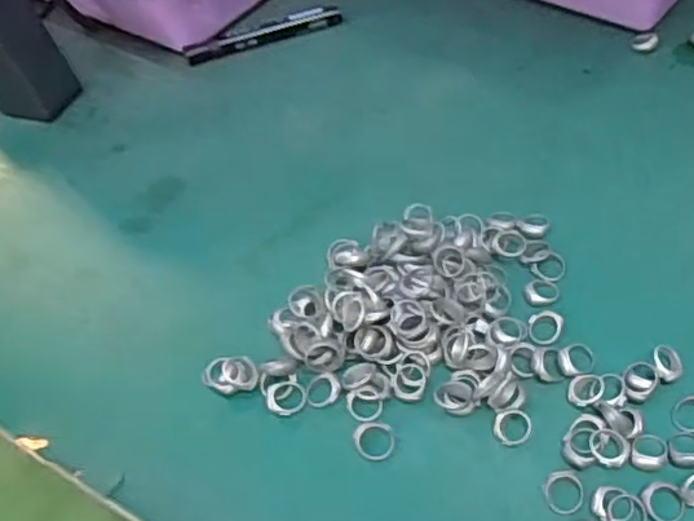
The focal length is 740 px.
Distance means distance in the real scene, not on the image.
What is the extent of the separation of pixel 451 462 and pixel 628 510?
109 millimetres

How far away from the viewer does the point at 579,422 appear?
40.7 centimetres

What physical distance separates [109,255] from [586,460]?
1.313ft

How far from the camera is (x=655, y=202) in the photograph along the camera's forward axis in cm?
53.1

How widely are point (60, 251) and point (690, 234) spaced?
476 mm

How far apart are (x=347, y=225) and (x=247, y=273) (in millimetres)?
85

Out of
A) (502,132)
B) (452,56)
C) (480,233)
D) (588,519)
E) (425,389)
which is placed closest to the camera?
(588,519)

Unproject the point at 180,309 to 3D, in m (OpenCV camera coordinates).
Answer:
(-0.110, 0.039, 0.570)

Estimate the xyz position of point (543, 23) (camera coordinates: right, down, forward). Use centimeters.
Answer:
(18.8, -21.9, 70.9)

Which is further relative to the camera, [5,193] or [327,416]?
[5,193]

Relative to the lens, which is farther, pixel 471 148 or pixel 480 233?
pixel 471 148

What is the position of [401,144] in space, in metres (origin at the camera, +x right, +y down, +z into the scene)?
(0.052, -0.096, 0.657)

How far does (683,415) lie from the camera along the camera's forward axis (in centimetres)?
39.5

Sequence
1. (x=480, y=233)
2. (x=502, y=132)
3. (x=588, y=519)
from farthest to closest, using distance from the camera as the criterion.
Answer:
1. (x=502, y=132)
2. (x=480, y=233)
3. (x=588, y=519)

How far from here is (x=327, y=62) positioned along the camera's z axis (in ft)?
2.44

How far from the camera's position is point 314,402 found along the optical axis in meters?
0.48

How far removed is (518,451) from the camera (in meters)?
0.41

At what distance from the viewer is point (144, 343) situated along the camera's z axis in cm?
55.0

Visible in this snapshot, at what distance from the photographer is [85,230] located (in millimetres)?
657

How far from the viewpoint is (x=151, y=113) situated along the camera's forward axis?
753mm

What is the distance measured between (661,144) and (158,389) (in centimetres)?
41.2

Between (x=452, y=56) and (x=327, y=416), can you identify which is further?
(x=452, y=56)

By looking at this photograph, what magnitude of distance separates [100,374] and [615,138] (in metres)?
0.42
